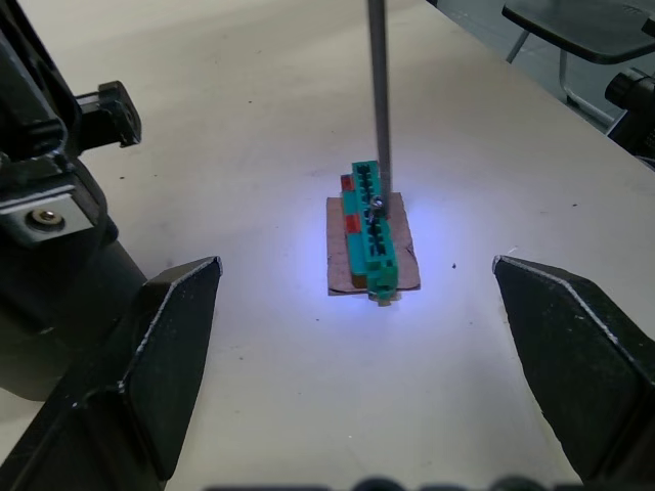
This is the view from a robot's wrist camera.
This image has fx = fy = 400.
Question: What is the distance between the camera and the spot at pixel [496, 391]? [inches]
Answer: 4.0 in.

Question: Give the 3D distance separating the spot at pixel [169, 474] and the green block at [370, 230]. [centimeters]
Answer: 7.8 cm or so.

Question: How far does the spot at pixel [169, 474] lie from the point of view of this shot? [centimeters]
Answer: It's about 6.7 cm away.

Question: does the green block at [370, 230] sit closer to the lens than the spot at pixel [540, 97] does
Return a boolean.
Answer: True

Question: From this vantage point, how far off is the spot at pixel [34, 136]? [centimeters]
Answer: Looks like 6.6 cm.

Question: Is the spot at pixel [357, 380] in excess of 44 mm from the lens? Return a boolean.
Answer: True

